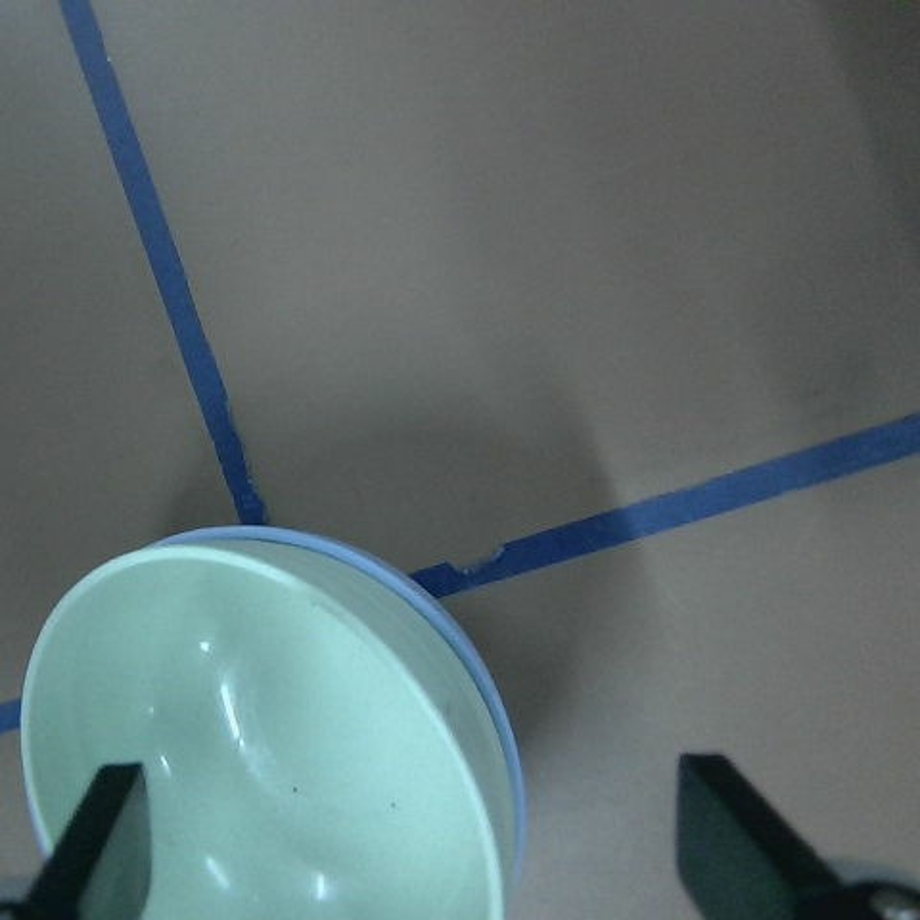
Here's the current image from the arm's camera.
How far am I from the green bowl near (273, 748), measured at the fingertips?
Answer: 0.122 m away.
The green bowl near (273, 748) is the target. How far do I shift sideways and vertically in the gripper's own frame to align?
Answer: The gripper should go 0.033 m left and 0.043 m down.
